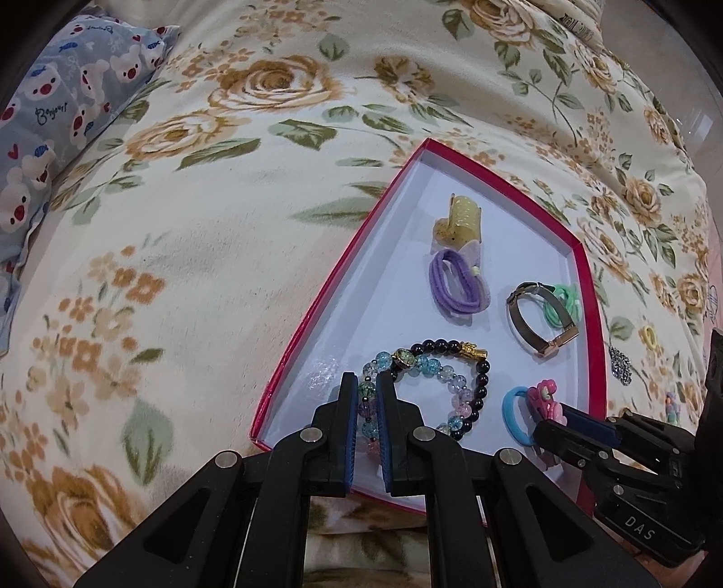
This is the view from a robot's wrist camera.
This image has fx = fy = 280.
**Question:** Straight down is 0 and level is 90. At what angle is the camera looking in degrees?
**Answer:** 30

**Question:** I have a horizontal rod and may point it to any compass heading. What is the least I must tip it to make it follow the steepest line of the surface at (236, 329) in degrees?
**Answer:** 0

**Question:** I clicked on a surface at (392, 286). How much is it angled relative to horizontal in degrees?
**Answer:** 9

